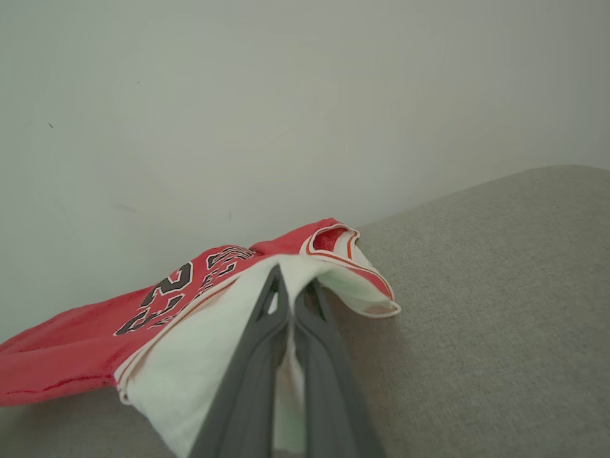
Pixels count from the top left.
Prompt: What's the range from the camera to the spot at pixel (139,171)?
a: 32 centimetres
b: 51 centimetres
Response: b

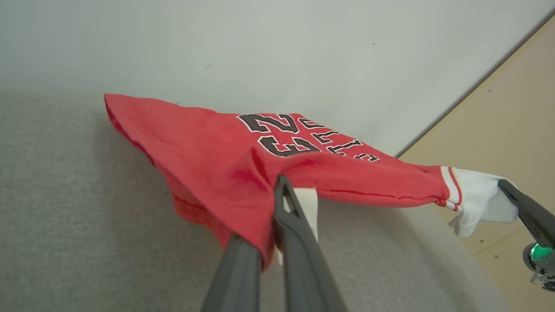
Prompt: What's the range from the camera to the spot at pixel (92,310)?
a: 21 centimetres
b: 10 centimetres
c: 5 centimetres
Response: b

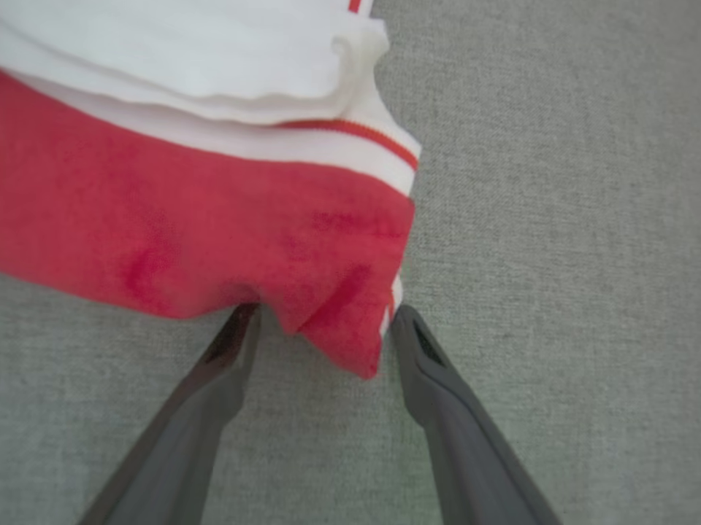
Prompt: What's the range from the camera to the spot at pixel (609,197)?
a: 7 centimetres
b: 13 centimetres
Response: b

